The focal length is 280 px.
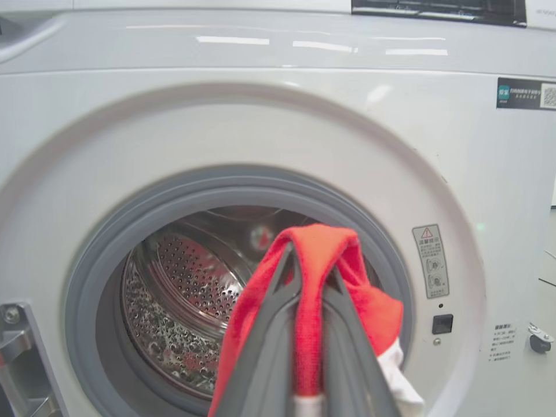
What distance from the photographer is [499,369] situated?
0.875 ft

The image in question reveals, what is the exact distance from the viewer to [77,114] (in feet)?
0.752

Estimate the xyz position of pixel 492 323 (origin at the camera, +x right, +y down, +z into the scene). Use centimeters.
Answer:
(21.8, 11.7, 25.5)

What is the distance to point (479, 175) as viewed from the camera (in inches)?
9.01

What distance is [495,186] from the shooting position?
231 mm

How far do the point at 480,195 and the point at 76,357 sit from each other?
408mm

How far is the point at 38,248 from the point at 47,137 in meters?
0.093

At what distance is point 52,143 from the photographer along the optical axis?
9.22 inches

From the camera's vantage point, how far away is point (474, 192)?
23.3 centimetres

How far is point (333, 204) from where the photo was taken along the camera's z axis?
255 mm

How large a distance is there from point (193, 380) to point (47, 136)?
0.939ft

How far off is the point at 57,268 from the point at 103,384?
0.128 m

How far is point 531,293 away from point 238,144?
32.2cm

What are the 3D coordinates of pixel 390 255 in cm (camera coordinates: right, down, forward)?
(10.7, 4.5, 25.6)

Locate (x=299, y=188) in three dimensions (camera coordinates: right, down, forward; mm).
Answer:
(19, -17, 249)

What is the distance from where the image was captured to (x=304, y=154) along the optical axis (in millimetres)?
238

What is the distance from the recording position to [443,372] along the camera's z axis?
27.4 cm

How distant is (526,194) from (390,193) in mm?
129
